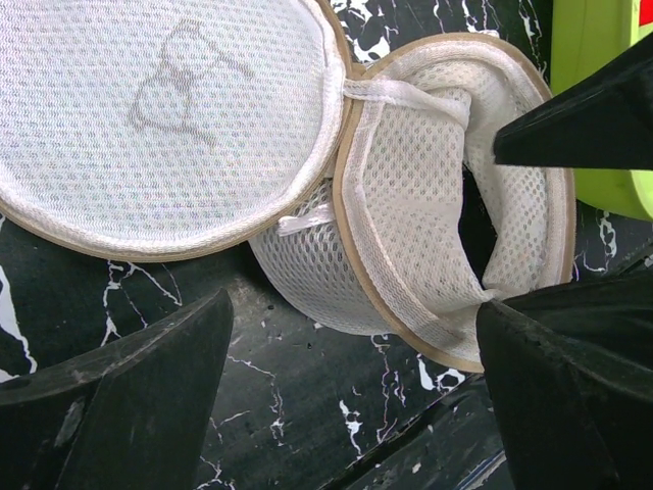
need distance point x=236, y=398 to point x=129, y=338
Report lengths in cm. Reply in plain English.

Close to 15.3 centimeters.

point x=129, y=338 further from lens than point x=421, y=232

No.

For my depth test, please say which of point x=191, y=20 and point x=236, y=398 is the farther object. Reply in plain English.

The more distant is point x=236, y=398.

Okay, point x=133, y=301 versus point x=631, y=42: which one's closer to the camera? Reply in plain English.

Point x=133, y=301.

